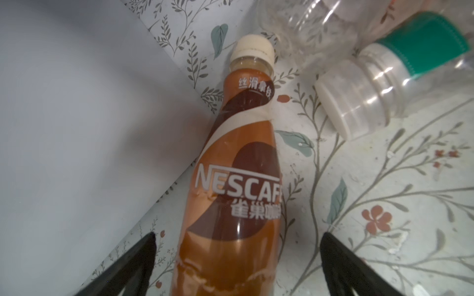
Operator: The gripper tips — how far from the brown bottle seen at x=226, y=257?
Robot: 0.02 m
